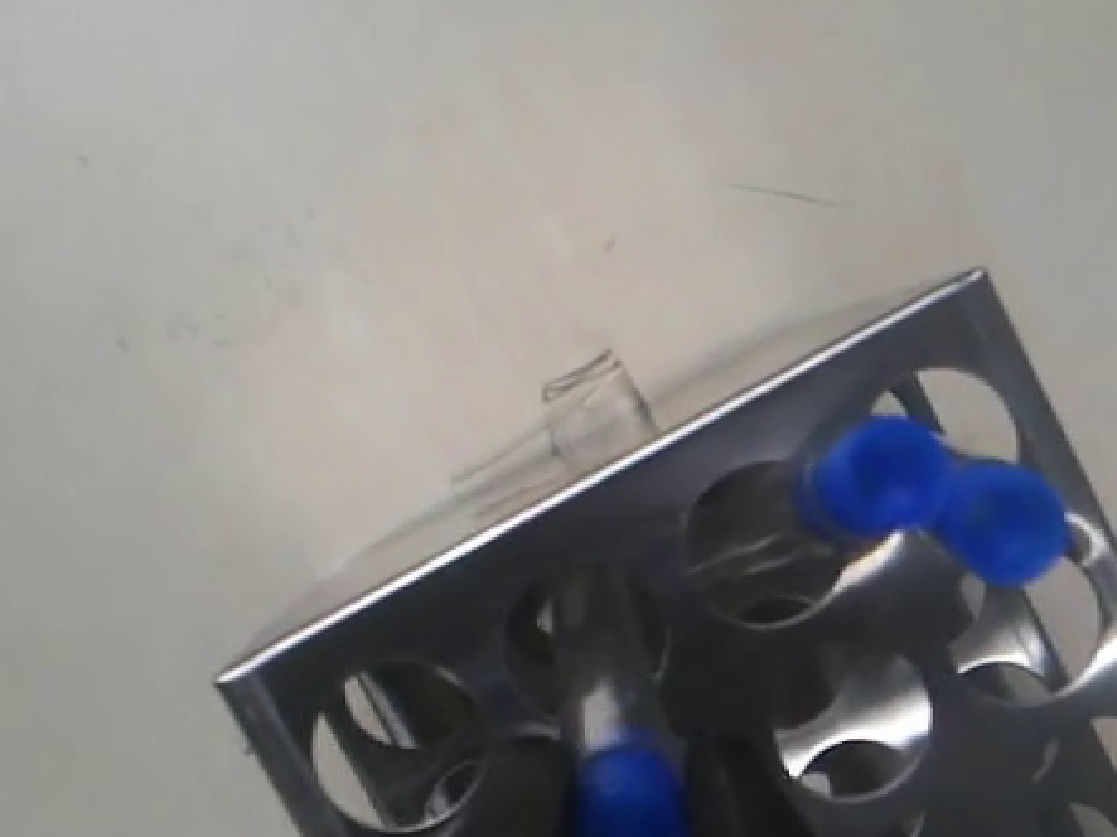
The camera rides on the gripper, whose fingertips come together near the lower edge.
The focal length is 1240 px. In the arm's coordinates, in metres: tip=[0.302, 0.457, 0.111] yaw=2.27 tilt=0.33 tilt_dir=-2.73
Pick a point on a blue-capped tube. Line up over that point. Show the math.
Blue-capped tube: at (629, 830)
Where the gripper would land: (631, 826)
Error right in the picture ≈ -0.001 m
Error up in the picture ≈ 0.002 m
Picture right, in the arm's axes = (cos(yaw), sin(yaw)) = (cos(2.27), sin(2.27)) = (-0.644, 0.765)
Picture up, in the arm's axes = (-sin(yaw), cos(yaw)) = (-0.765, -0.644)
Move = error right × picture right + error up × picture up = -0.001 × (-0.644, 0.765) + 0.002 × (-0.765, -0.644) = (-0.001, -0.002) m
Target = tip + move = (0.302, 0.457) + (-0.001, -0.002) = (0.301, 0.455) m
Length of the move = √((-0.001)² + (-0.002)²) = 0.002 m
Lined up already (within 0.02 m)? 0.002 < 0.02, so yes
